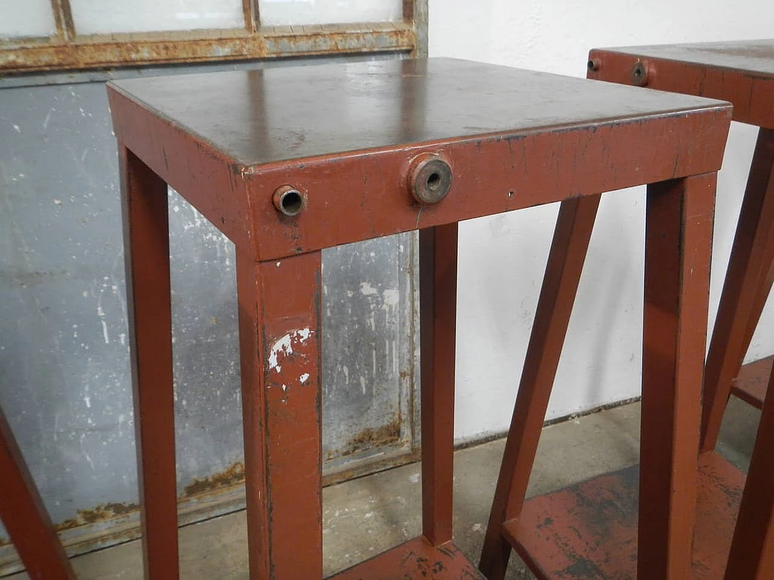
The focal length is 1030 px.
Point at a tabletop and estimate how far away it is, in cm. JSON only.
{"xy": [380, 104], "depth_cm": 106.9}
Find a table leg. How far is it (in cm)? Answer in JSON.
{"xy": [438, 376], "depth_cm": 145.2}
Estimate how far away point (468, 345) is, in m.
2.020
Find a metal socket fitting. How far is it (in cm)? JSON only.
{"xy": [429, 179], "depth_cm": 92.6}
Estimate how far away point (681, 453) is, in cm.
112.4
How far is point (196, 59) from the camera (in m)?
1.572
